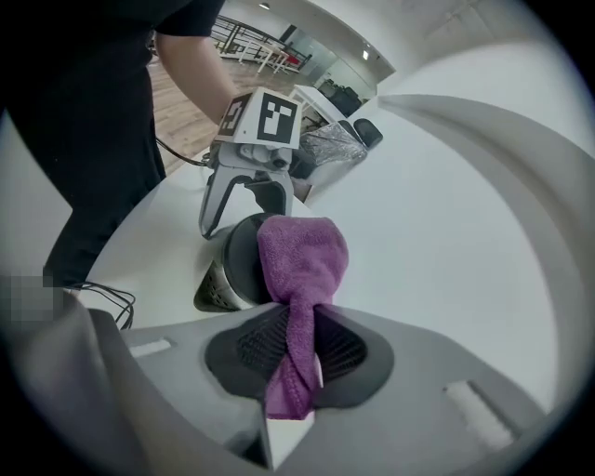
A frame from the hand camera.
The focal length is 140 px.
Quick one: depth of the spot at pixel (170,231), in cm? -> approximately 24.4 centimetres
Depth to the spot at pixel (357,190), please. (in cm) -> approximately 84.8 centimetres
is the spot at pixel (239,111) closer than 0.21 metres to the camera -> yes
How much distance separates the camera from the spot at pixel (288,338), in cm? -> approximately 9.3 centimetres
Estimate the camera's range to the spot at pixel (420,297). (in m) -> approximately 0.294 metres
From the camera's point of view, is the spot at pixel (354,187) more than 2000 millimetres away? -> no
